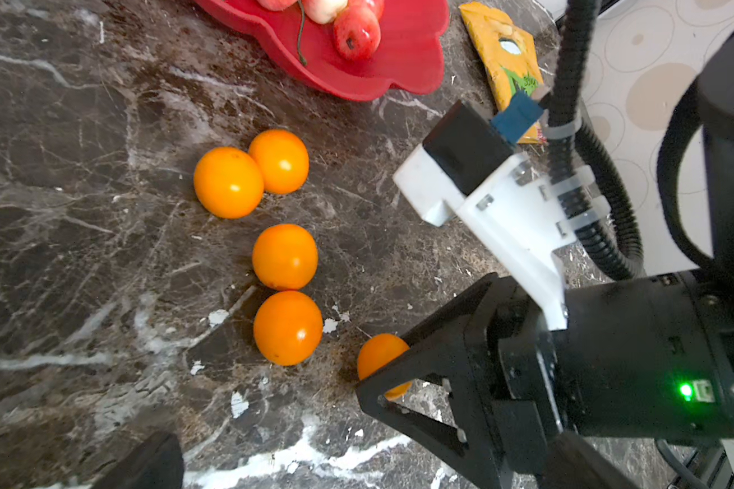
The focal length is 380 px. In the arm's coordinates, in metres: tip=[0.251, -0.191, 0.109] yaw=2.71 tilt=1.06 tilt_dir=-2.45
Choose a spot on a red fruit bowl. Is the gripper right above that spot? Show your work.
Red fruit bowl: at (407, 61)
Where the gripper would land: (224, 442)
Offset right in the picture ≈ 0.091 m
Offset up in the picture ≈ 0.245 m
Picture right, in the arm's axes = (cos(yaw), sin(yaw)) = (cos(2.71), sin(2.71)) = (-0.908, 0.418)
Picture up, in the arm's axes = (-sin(yaw), cos(yaw)) = (-0.418, -0.908)
Move = offset right · picture right + offset up · picture up = 0.091 · (-0.908, 0.418) + 0.245 · (-0.418, -0.908) = (-0.185, -0.184) m
Goal = tip + move = (0.251, -0.191) + (-0.185, -0.184) = (0.066, -0.375) m
Length of the move = √((-0.185)² + (-0.184)²) = 0.261 m
Lined up (within 0.02 m)? 0.261 ≥ 0.02, so no
